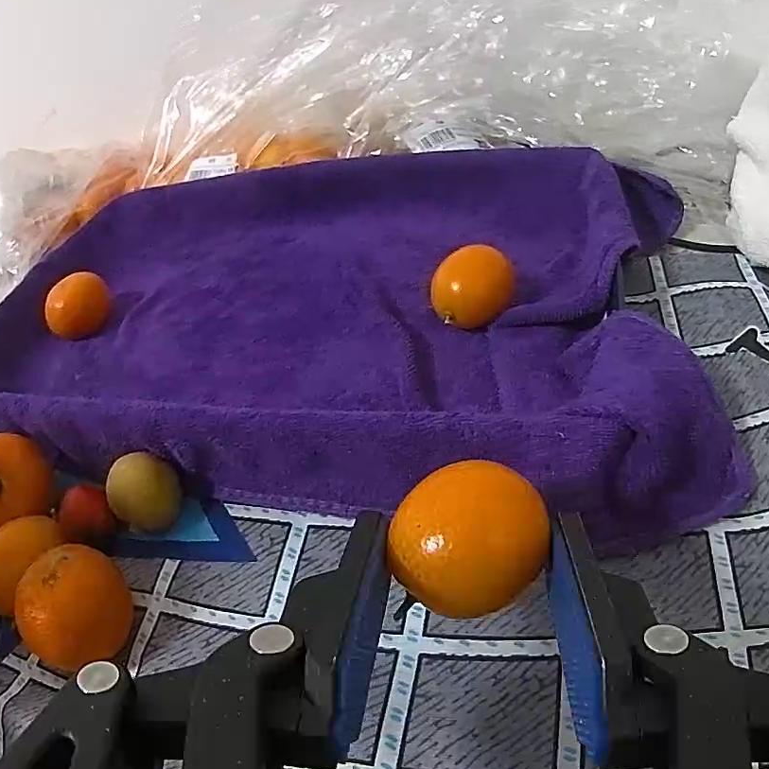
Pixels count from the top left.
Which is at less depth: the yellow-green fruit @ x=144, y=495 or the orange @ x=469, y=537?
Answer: The orange is in front.
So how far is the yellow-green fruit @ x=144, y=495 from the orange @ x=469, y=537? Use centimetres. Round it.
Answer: roughly 13 centimetres
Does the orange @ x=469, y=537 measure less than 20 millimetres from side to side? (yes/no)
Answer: No
